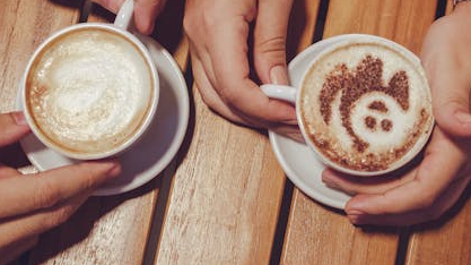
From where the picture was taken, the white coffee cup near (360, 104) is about 432 millimeters away.
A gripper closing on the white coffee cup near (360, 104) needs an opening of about 99 millimeters.
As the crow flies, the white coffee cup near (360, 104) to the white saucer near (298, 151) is 62 millimeters.
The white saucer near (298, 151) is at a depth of 469 millimeters.
